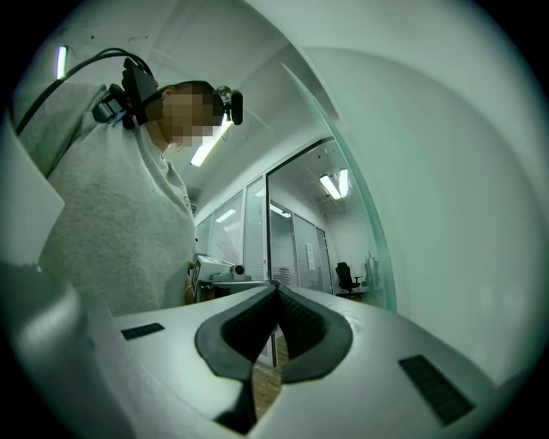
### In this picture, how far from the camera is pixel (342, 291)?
338.7 cm

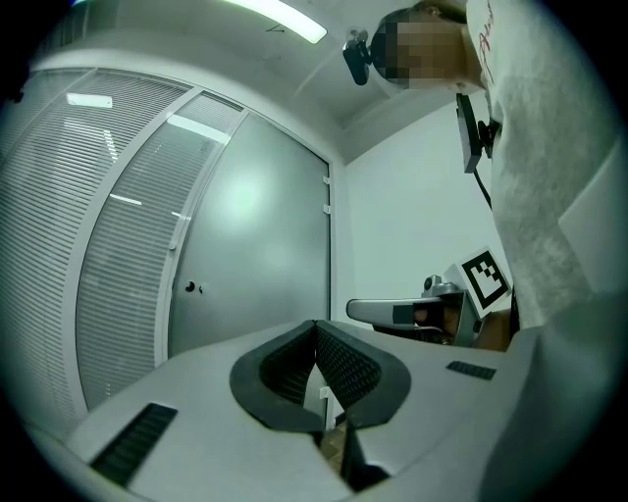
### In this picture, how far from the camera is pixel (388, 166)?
113.3 cm

